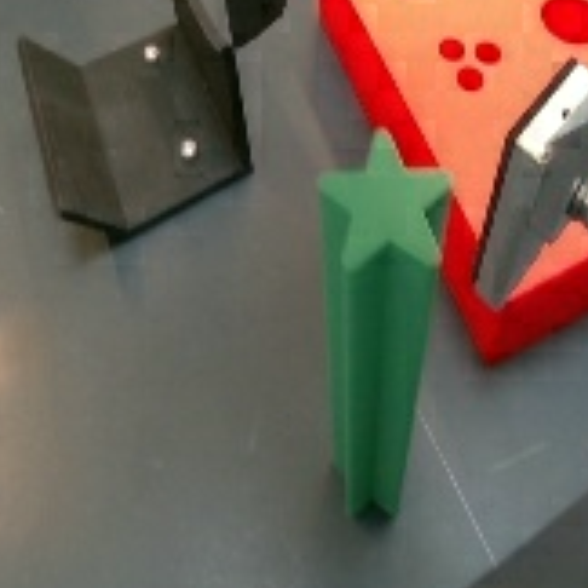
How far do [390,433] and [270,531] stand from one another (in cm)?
8.6

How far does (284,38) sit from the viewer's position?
1.288 feet

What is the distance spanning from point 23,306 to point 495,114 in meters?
0.264

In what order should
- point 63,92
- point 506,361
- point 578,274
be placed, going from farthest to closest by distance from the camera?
point 63,92 → point 506,361 → point 578,274

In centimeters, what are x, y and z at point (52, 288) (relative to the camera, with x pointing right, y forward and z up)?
(-13.2, 32.3, 0.3)

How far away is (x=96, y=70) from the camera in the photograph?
15.06 inches

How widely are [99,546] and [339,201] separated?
0.187 metres

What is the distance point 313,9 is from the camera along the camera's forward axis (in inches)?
15.87

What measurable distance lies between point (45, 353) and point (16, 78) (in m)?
0.174

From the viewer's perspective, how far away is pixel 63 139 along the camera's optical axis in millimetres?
329

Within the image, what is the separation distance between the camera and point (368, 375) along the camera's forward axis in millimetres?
171

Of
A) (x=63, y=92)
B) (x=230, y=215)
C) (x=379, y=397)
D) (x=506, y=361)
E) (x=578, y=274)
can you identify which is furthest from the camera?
(x=63, y=92)

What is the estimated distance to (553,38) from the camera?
30.1cm

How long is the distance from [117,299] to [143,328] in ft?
0.070

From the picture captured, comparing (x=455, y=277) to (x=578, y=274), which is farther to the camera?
(x=455, y=277)

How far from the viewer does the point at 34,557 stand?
266 mm

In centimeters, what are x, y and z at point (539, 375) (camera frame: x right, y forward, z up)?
(12.2, 27.6, -3.1)

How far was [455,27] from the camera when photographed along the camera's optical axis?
0.310m

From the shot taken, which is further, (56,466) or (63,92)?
(63,92)

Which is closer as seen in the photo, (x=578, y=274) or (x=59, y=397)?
(x=578, y=274)

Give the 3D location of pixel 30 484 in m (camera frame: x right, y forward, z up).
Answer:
(-0.122, 0.279, -0.066)

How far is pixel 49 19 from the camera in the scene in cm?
42.1

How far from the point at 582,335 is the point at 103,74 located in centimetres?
31.9
